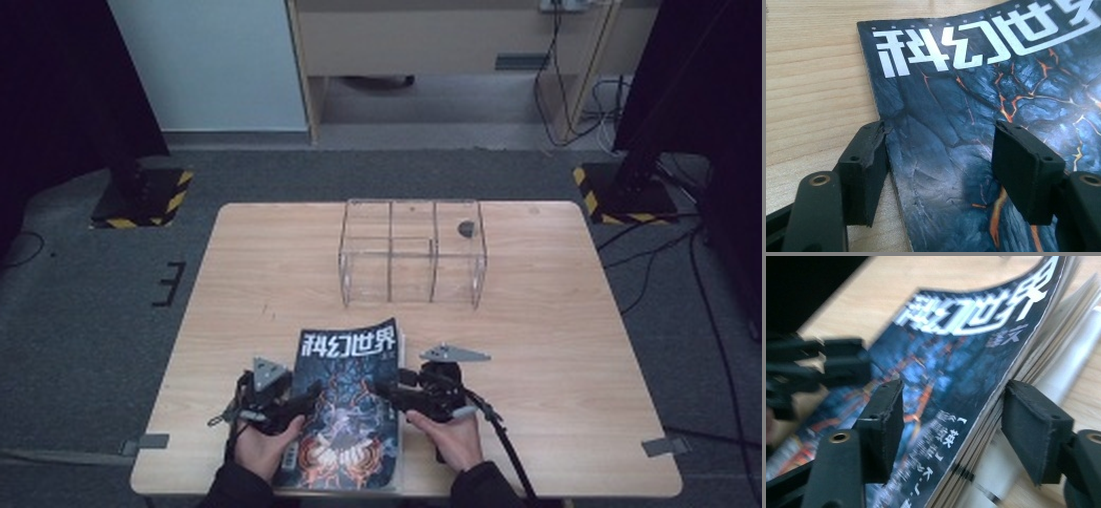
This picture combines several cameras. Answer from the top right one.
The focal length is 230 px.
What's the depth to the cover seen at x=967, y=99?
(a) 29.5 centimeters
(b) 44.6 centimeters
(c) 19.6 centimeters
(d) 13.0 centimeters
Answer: d
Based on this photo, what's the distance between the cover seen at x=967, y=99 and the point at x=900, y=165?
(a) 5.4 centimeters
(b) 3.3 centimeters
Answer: a
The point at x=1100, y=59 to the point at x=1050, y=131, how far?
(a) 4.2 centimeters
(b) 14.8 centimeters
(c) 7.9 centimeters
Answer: c
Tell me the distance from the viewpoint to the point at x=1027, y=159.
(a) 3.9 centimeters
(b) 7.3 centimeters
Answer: b
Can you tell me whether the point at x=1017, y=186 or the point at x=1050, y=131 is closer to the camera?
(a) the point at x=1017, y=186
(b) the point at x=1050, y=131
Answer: a
